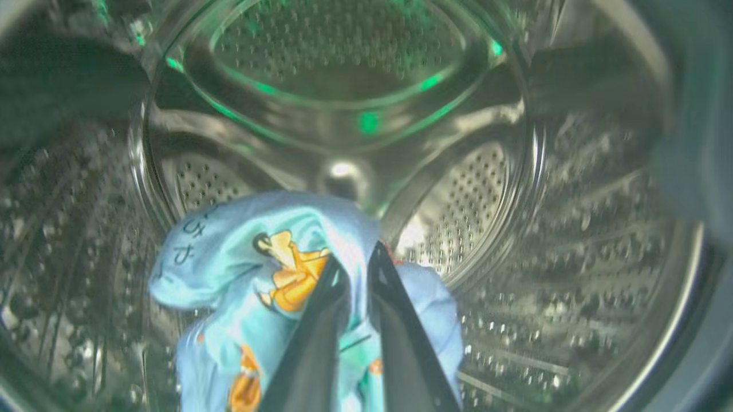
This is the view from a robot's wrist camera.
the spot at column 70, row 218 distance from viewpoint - 18 centimetres
